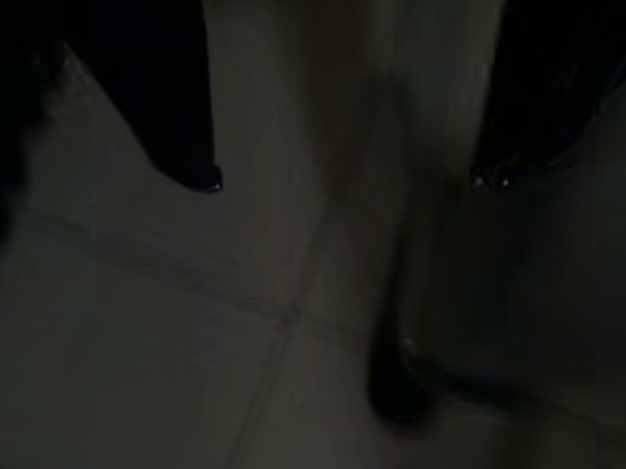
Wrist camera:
How far is the spot at [312, 117] from me, looking through this camera? Don't use digits.
=> twenty-seven inches
Quick one: depth of the spot at [21, 243]? Don't use digits.
=> twenty-seven inches
From this vantage point, how far off is the spot at [318, 135]? Don't use digits.
=> twenty-seven inches
How far away does the spot at [290, 455] sit from the point where this was shot? Don't use digits.
=> twenty-four inches
How far away from the viewer does the spot at [334, 401] sit? Don't use digits.
=> twenty-five inches
